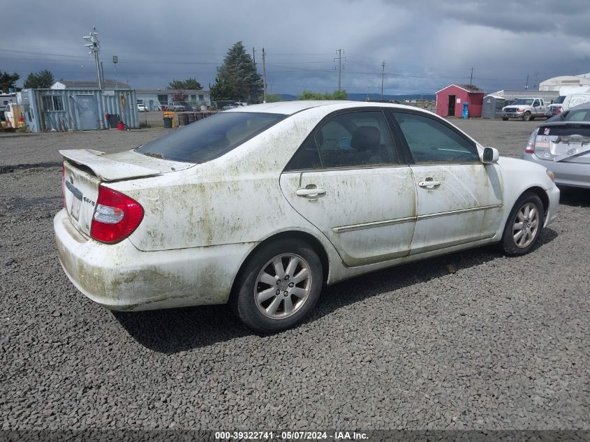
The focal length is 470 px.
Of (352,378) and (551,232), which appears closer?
(352,378)

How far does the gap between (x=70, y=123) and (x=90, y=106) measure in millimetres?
1736

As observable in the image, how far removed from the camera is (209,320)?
356cm

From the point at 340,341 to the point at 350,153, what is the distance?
4.57ft

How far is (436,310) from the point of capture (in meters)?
3.71

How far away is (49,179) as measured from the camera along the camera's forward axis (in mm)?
9797

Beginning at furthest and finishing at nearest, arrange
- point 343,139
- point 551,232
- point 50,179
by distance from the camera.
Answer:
point 50,179 > point 551,232 > point 343,139

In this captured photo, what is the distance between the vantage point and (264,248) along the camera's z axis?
312cm

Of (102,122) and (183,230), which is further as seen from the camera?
(102,122)

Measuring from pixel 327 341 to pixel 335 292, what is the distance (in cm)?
88

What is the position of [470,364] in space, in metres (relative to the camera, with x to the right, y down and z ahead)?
(1.11, 0.91, 2.96)

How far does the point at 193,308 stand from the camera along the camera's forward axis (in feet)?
12.4

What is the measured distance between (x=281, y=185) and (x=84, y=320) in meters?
1.81

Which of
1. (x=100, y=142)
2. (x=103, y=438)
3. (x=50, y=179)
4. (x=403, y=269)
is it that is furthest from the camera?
(x=100, y=142)

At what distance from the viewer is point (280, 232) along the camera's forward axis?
3.12 metres

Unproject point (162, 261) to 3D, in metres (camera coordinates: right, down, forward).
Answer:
(-0.78, 0.24, 2.76)

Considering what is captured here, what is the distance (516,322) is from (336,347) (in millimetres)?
1412

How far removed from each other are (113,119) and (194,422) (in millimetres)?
31710

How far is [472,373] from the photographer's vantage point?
2.87 meters

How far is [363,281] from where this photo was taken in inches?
170

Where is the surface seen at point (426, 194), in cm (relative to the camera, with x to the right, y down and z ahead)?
(110, -22, 390)

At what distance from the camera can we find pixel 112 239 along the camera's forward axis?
8.99 feet

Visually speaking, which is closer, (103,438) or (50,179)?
(103,438)
